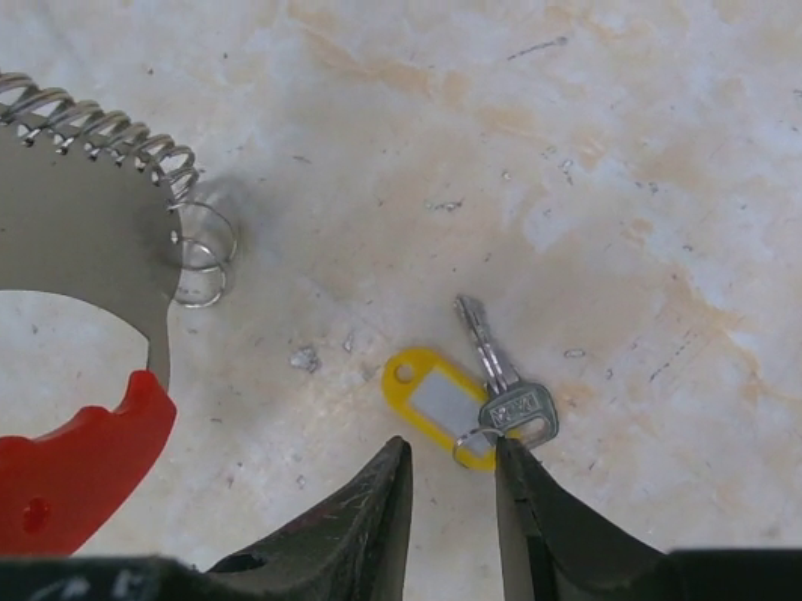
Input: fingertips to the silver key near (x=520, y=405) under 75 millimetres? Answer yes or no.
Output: Yes
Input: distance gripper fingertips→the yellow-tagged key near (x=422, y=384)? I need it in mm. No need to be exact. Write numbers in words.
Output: Forty-two millimetres
